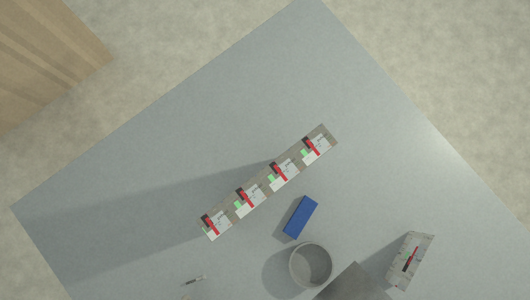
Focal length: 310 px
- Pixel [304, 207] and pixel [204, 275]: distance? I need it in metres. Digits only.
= 0.23
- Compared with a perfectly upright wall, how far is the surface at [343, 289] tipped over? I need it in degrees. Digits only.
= 50
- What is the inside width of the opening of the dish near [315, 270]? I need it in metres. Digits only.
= 0.08
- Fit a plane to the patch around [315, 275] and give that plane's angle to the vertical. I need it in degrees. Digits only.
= 90
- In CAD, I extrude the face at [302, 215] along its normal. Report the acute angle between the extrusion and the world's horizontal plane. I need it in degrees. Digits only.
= 90
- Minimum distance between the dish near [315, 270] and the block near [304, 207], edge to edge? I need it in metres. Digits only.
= 0.01
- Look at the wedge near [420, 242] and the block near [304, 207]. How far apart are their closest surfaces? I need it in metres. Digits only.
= 0.18
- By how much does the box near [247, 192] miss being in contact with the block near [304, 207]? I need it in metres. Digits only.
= 0.04
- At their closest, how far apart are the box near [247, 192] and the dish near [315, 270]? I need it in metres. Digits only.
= 0.11
